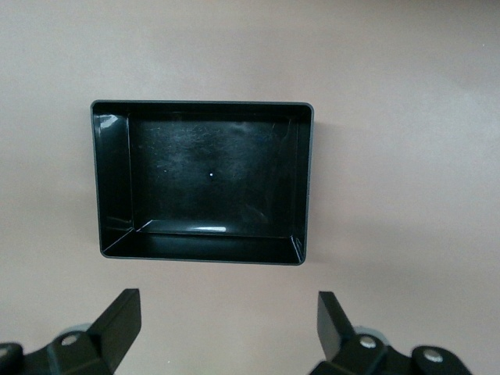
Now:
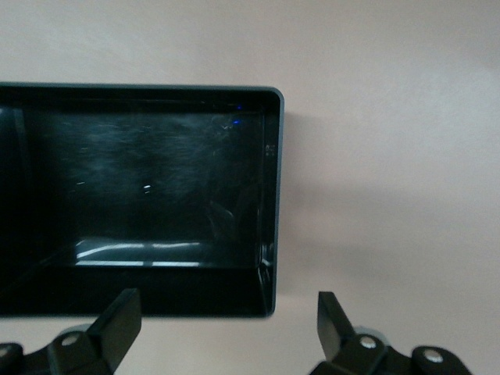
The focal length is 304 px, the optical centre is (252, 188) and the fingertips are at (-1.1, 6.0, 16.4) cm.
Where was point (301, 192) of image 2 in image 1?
[324, 181]
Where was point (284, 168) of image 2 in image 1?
[313, 164]
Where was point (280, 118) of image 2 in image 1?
[311, 126]
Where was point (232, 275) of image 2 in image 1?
[271, 241]
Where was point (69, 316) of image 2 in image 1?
[153, 259]
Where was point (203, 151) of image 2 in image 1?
[253, 149]
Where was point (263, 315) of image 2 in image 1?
[296, 263]
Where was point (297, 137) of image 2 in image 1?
[322, 139]
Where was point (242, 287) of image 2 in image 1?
[280, 247]
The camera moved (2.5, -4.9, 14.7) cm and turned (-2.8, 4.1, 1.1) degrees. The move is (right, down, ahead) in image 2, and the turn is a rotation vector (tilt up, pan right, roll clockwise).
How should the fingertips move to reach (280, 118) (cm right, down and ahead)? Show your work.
Match in image 1: (311, 126)
Lens distortion: small
Corrected for the turn = (311, 126) rotated by (2.8, -4.1, -1.1) degrees = (288, 110)
Parallax in x = 288 - 280 = 8 px, too small to triangulate
Depth ≈ 27.6 cm
Right of the camera = (x - centre x) × depth / focal length = (280 - 252) × 27.6 / 304 = 2.5 cm
Down from the camera = (y - centre y) × depth / focal length = (118 - 188) × 27.6 / 304 = -6.4 cm
From the fingertips = (right, down, depth) - fingertips = (2.5, -6.4, 27.6) - (-1.1, 6.0, 16.4) = (3.6, -12.4, 11.2) cm
Between the fingers? no
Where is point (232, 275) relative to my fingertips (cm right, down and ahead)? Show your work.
Match in image 1: (271, 241)
Lens distortion: small
Corrected for the turn = (271, 241) rotated by (2.8, -4.1, -1.1) degrees = (250, 226)
Parallax in y = 226 - 275 = -49 px
Pixels from centre = 226 - 188 = 38 px
Depth = (focal length × move down - pixels from centre × move ahead) / parallax = (304 × (-4.9) - 38 × 14.7) / (-49) = (-1489.6 - 558.6) / (-49) = -2048.2 / (-49) = 41.8 cm
Right of the camera = (x - centre x) × depth / focal length = (232 - 252) × 41.8 / 304 = -2.8 cm
Down from the camera = (y - centre y) × depth / focal length = (275 - 188) × 41.8 / 304 = 12.0 cm
From the fingertips = (right, down, depth) - fingertips = (-2.8, 12.0, 41.8) - (-1.1, 6.0, 16.4) = (-1.7, 6.0, 25.4) cm
Between the fingers? no
